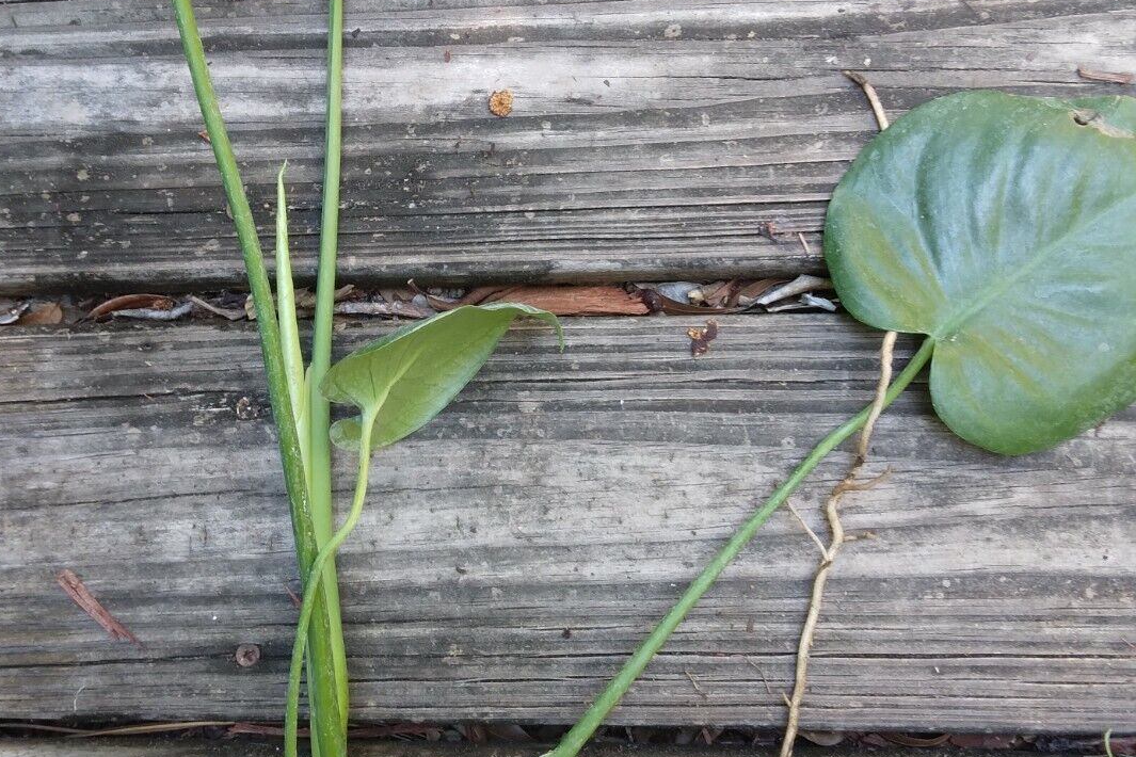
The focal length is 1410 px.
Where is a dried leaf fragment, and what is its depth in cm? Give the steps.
Pixel: (566, 300)
Edge pixels: (458, 302), (650, 308)
Span in pixels = sqrt((650 - 458)**2 + (308 - 302)**2) = 192 px
Physical span ~ 7.0 cm
Depth = focal length * physical span / span in pixels = 1410 * 7.0 / 192 = 51.4 cm
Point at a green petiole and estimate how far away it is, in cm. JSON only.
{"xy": [283, 402], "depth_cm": 43.9}
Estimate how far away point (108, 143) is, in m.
0.522
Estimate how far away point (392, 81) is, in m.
0.519
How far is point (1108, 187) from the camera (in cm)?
45.8
